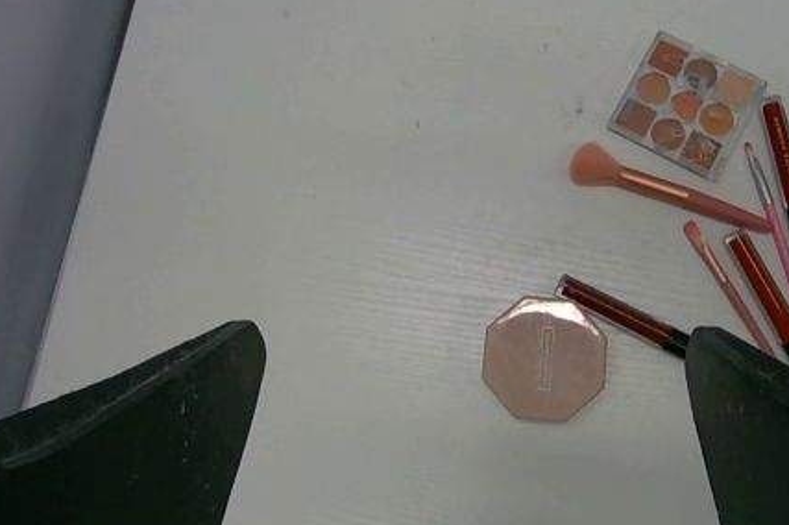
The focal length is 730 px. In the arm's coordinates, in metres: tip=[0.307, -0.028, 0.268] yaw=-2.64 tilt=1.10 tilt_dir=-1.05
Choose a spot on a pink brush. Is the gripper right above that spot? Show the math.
Pink brush: at (756, 169)
Spot straight below the gripper: (505, 385)
Gap right in the image ≈ 0.141 m
Gap up in the image ≈ 0.121 m
Image right, in the arm's axes = (cos(yaw), sin(yaw)) = (cos(-2.64), sin(-2.64)) = (-0.877, -0.481)
Image up, in the arm's axes = (-sin(yaw), cos(yaw)) = (0.481, -0.877)
Move = gap right × image right + gap up × image up = 0.141 × (-0.877, -0.481) + 0.121 × (0.481, -0.877) = (-0.065, -0.174) m
Goal = tip + move = (0.307, -0.028) + (-0.065, -0.174) = (0.242, -0.202) m
Length of the move = √((-0.065)² + (-0.174)²) = 0.186 m
Lined up (within 0.02 m)? 0.186 ≥ 0.02, so no
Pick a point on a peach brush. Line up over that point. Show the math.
Peach brush: at (592, 165)
Spot straight below the gripper: (505, 385)
Gap right in the image ≈ 0.048 m
Gap up in the image ≈ 0.123 m
Image right, in the arm's axes = (cos(yaw), sin(yaw)) = (cos(-2.64), sin(-2.64)) = (-0.877, -0.481)
Image up, in the arm's axes = (-sin(yaw), cos(yaw)) = (0.481, -0.877)
Move = gap right × image right + gap up × image up = 0.048 × (-0.877, -0.481) + 0.123 × (0.481, -0.877) = (0.017, -0.131) m
Goal = tip + move = (0.307, -0.028) + (0.017, -0.131) = (0.324, -0.159) m
Length of the move = √(0.017² + (-0.131)²) = 0.132 m
Lined up already (within 0.02 m)? 0.132 ≥ 0.02, so no
